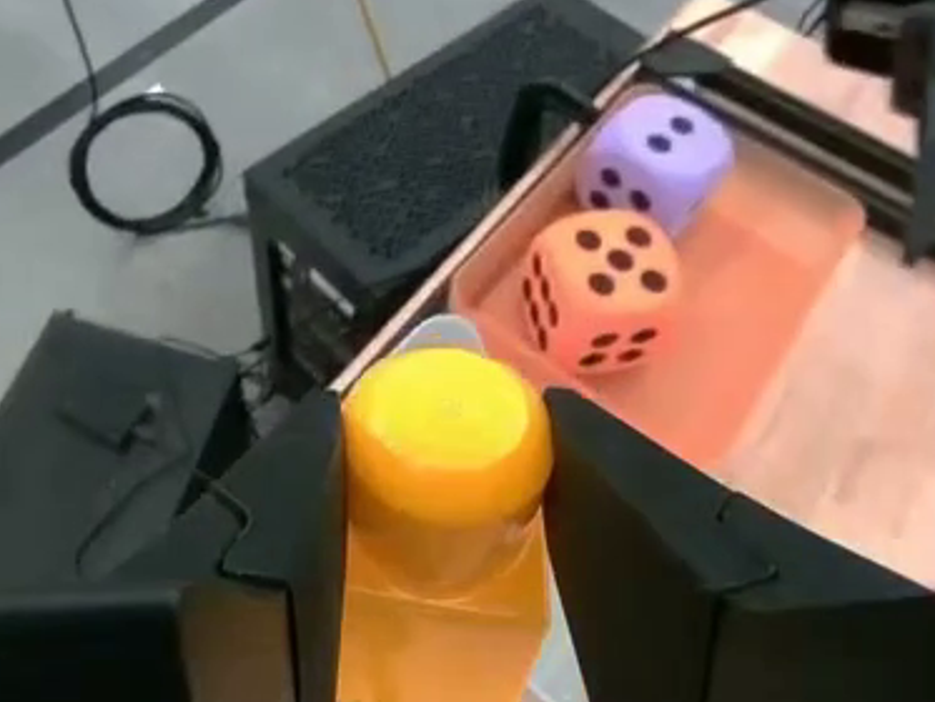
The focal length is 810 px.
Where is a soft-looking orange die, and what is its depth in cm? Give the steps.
Position in the image: (602, 259)
Opposite edges: (600, 211), (600, 372)
Size in pixels = 372 - 211 = 161 px
Real size: about 10.2 cm
Distance from the camera = focal length * real size / size in pixels = 810 * 10.2 / 161 = 51.3 cm
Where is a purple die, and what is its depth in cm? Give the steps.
Position in the image: (658, 156)
Opposite edges: (597, 133), (711, 190)
Size in pixels = sqrt((711 - 597)^2 + (190 - 133)^2) = 127 px
Real size: about 8.6 cm
Distance from the camera = focal length * real size / size in pixels = 810 * 8.6 / 127 = 54.9 cm
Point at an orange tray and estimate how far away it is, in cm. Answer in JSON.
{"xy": [765, 244], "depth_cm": 60.8}
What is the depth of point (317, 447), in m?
0.086
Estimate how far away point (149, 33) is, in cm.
192.0
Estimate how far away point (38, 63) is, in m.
1.850
